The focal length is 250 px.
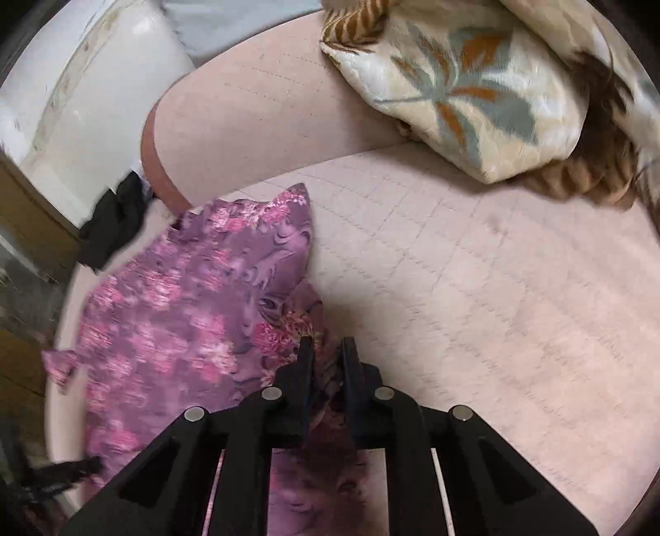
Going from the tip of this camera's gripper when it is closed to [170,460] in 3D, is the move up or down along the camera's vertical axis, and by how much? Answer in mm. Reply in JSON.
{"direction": "down", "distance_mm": 18}

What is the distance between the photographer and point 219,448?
6.3cm

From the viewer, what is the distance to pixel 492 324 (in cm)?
16.9

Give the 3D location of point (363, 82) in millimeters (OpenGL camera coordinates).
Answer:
(40, 220, -222)

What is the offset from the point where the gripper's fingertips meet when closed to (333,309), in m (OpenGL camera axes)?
(0.003, 0.008, -0.094)

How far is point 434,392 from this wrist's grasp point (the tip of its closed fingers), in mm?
97

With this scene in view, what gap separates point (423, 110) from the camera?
195 mm

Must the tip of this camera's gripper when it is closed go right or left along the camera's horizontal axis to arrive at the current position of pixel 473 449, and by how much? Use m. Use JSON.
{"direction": "right", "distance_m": 0.039}

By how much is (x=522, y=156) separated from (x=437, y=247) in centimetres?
13.0

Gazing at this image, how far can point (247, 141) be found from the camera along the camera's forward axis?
0.338m

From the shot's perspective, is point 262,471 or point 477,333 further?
point 477,333

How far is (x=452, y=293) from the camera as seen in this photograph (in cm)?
19.4

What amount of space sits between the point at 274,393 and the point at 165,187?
49.3 centimetres

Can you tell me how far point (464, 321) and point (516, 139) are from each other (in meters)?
0.172

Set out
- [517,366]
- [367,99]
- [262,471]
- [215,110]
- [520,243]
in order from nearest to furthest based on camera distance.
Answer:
[262,471] → [517,366] → [520,243] → [367,99] → [215,110]

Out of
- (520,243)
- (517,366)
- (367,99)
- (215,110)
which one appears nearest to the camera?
(517,366)

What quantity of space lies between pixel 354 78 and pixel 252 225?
21.3 cm

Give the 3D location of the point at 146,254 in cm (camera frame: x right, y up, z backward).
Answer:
(-29.6, 3.8, -33.6)

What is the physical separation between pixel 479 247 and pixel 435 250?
1.71 inches

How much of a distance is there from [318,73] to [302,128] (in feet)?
0.291

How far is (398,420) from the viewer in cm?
6.4

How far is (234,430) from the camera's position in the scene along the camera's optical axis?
5.8cm

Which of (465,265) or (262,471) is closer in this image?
(262,471)

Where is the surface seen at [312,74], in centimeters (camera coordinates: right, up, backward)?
(-2.2, 27.6, -26.3)

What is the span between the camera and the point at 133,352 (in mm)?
254

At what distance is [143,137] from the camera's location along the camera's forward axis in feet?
1.188
